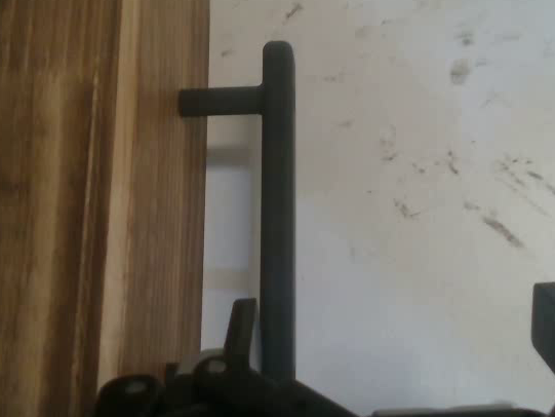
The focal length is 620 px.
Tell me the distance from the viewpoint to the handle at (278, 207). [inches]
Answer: 11.2 inches.
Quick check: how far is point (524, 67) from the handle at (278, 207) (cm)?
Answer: 16.7 centimeters.
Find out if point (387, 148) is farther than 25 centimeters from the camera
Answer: Yes.
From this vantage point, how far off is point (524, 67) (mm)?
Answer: 344 millimeters.
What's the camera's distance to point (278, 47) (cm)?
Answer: 30.2 centimeters.
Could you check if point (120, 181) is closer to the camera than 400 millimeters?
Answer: Yes.
